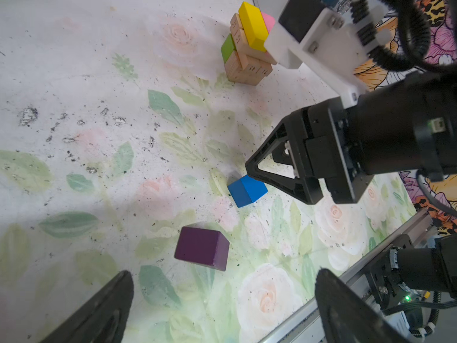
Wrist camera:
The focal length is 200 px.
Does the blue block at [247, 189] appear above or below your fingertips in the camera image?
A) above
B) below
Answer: A
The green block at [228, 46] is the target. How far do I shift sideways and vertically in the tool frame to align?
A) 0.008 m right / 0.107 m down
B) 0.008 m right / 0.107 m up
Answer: B
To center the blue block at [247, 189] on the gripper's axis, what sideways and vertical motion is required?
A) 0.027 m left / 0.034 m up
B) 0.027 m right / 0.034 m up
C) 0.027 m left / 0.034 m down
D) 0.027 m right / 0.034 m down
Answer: D
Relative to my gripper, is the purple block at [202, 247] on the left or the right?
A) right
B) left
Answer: B
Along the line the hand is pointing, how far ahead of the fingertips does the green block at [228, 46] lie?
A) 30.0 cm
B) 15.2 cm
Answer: A
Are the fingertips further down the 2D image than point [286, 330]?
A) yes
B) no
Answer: B
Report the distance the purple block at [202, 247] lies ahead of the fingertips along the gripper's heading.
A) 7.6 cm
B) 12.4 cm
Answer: A
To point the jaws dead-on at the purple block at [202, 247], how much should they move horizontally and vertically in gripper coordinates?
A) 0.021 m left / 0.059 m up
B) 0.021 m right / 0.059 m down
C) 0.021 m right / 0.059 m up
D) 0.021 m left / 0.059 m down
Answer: D
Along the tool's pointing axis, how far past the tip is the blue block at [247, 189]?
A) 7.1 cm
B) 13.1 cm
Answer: B
